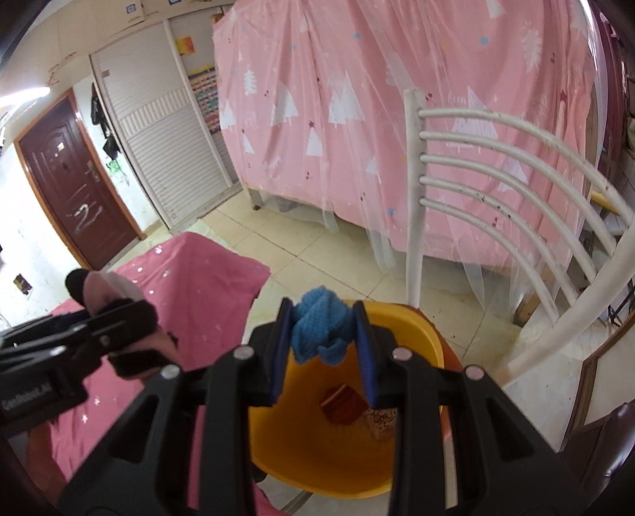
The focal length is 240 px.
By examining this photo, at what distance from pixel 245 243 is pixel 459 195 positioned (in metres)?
1.340

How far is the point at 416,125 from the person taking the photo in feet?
0.978

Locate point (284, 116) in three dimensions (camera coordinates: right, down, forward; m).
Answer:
(-0.193, -0.678, 1.103)

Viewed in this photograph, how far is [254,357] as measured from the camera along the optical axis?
73 millimetres

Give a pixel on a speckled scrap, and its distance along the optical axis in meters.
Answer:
[380,422], 0.326 meters

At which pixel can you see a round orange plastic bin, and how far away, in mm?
(397, 317), 261 mm

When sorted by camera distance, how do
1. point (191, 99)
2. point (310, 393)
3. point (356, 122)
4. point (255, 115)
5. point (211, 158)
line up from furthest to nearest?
point (211, 158), point (191, 99), point (255, 115), point (356, 122), point (310, 393)

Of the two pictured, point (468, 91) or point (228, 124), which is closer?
point (468, 91)

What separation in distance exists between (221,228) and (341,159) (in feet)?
4.187

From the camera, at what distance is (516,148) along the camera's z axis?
7.27 inches

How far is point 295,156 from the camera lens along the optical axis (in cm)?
119.8

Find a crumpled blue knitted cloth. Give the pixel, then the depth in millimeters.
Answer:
(320, 331), 94 millimeters

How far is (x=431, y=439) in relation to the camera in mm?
41

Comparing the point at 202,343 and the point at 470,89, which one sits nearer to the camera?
the point at 202,343

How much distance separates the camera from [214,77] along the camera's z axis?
1715 millimetres

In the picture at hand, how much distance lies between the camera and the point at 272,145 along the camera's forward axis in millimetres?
1262

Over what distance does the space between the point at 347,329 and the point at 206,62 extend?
2.565 metres

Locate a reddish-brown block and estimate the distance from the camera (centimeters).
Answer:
(342, 404), 37.3 centimeters

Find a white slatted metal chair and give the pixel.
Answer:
(495, 167)

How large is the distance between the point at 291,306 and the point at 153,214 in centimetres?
291.2

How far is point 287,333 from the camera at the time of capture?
0.093 m

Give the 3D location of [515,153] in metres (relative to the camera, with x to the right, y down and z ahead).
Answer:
(0.207, -0.104, 0.186)
